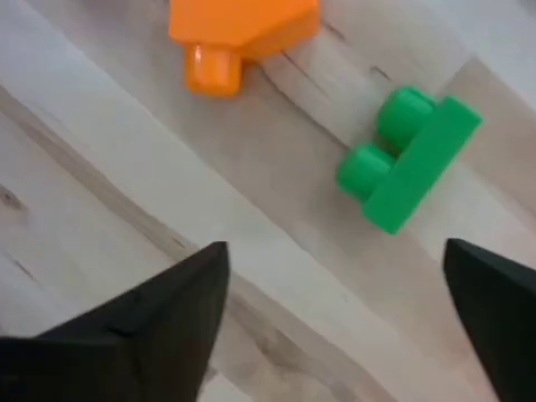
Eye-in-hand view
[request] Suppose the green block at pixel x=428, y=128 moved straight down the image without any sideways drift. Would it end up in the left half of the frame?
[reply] no
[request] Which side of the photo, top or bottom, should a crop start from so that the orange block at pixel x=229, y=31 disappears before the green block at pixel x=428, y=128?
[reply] top
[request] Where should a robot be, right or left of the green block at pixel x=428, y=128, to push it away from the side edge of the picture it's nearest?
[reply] right
